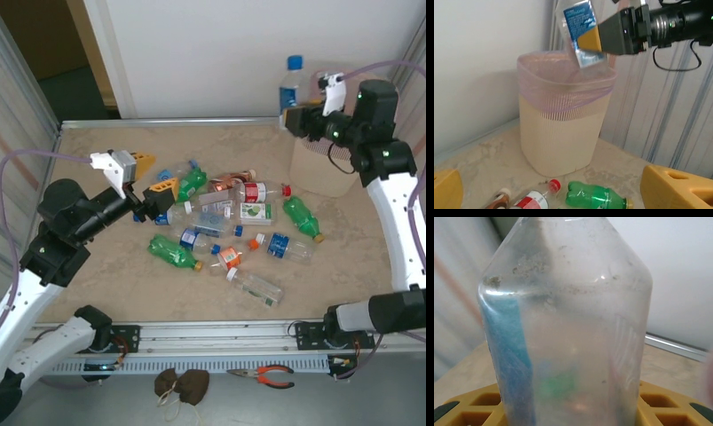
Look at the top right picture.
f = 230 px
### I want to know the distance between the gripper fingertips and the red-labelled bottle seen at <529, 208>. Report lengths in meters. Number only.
0.436

